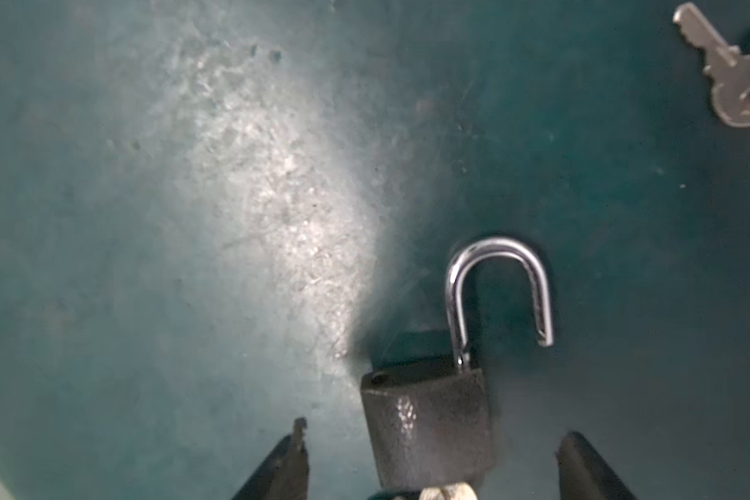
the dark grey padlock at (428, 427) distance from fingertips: 13 millimetres.
